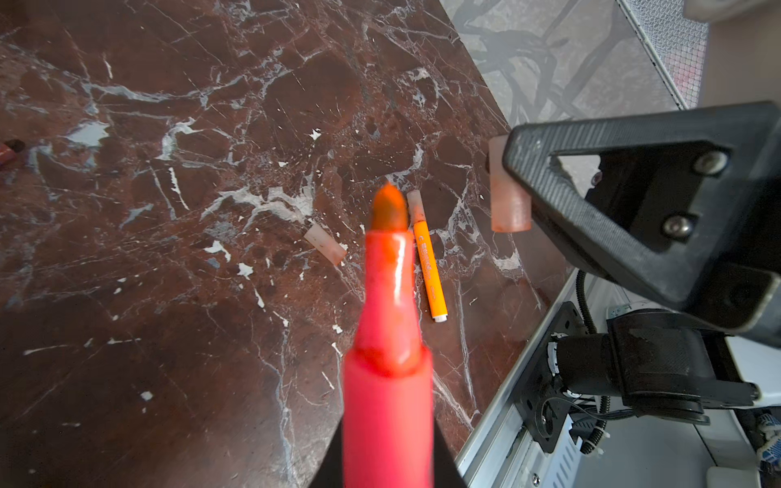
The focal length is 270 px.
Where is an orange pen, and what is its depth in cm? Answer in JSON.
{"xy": [432, 282], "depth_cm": 27.8}
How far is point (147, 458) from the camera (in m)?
0.15
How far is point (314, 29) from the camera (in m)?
0.32
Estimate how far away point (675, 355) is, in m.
0.24
